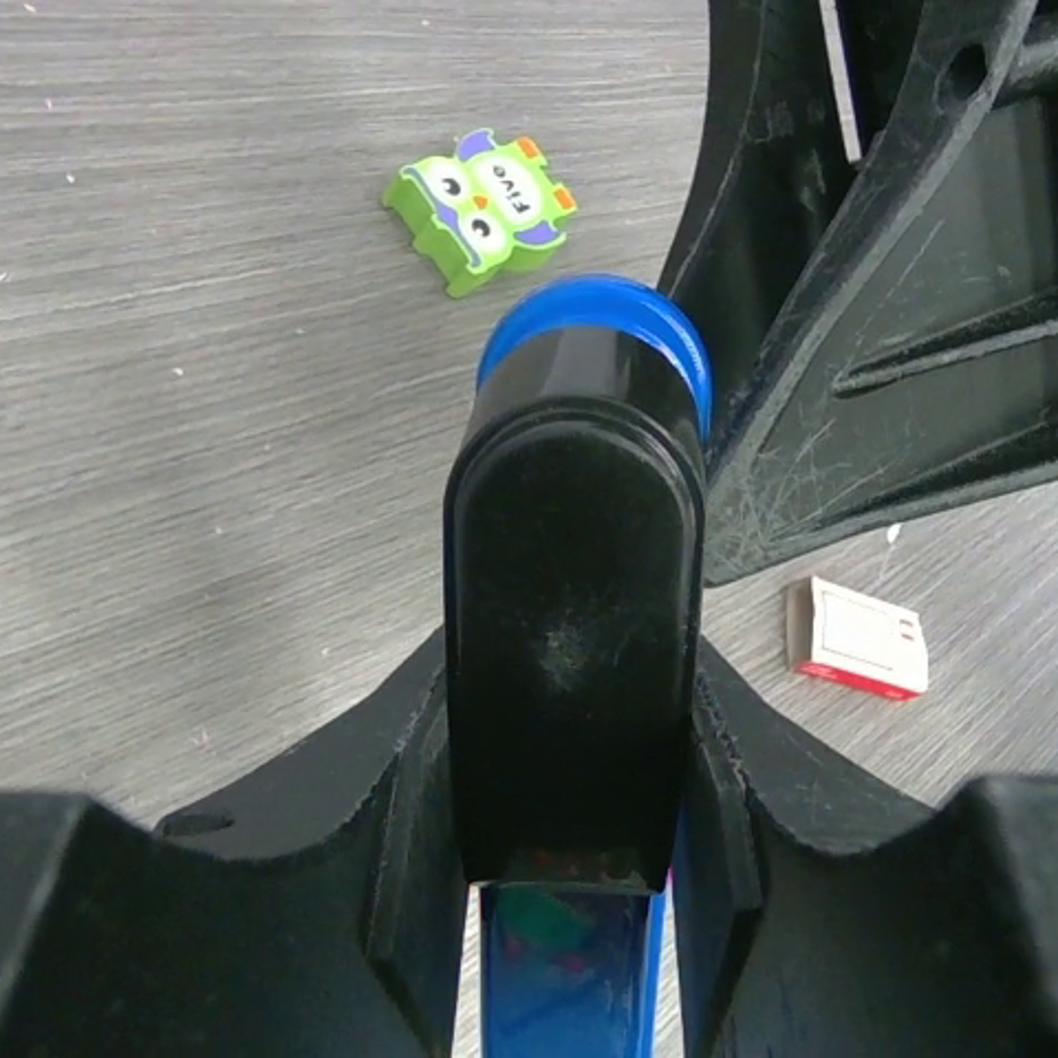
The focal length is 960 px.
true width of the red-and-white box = 41 millimetres.
